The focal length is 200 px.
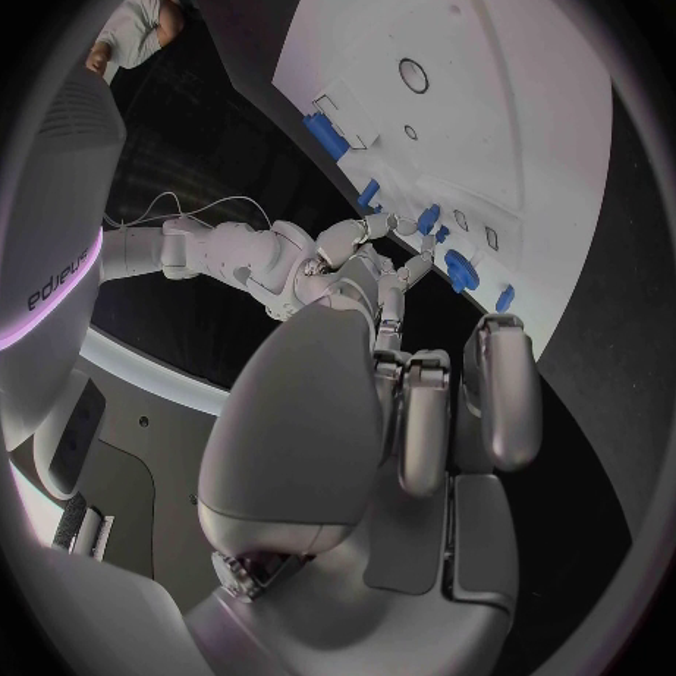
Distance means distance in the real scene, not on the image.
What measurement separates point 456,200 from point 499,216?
43mm

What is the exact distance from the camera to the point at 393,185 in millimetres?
231

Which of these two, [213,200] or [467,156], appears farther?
[213,200]

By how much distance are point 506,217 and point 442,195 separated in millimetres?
68

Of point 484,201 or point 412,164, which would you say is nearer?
point 484,201

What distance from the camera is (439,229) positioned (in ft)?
0.749

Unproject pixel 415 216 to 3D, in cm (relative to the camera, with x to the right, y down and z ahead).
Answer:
(11.7, -14.7, 26.2)

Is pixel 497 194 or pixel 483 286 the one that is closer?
pixel 497 194

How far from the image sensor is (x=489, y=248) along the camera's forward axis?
5.67 inches

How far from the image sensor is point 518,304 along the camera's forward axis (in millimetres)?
167

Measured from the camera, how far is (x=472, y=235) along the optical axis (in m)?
0.154

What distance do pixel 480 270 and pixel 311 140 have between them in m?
0.389

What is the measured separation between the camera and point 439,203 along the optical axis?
167 mm

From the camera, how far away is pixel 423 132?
10.5cm

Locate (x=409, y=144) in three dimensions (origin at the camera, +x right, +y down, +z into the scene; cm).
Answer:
(6.0, -13.1, 12.9)

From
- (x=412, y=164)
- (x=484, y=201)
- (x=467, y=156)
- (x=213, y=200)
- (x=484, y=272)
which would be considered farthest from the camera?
(x=213, y=200)

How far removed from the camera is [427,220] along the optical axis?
18.0 cm

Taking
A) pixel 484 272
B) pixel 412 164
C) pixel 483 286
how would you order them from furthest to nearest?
pixel 483 286 > pixel 484 272 > pixel 412 164

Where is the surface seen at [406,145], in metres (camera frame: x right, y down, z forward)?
(0.060, -0.134, 0.134)

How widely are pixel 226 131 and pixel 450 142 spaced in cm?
88.3

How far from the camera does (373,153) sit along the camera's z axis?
209 millimetres

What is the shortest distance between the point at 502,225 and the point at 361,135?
152 millimetres

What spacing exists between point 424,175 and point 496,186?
9.6cm
